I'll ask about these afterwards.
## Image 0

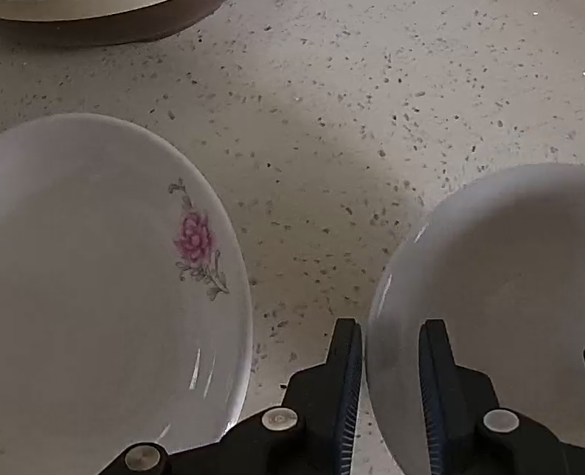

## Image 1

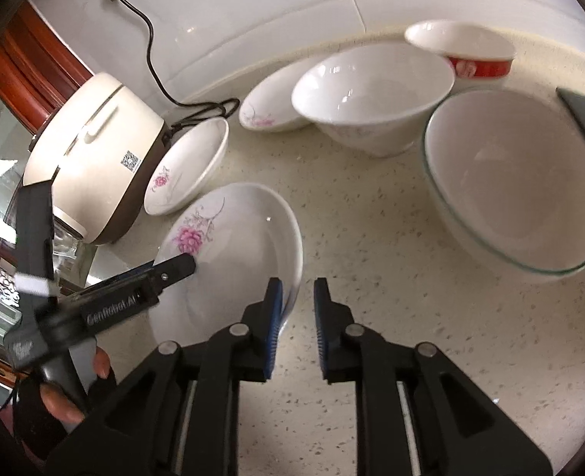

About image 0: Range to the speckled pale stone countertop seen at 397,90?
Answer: 9.3 inches
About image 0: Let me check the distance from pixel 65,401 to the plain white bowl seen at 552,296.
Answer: 7.7 inches
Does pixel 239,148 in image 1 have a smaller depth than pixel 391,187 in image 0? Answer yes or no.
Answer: no
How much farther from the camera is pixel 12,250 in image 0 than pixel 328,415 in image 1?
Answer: 2.2 inches
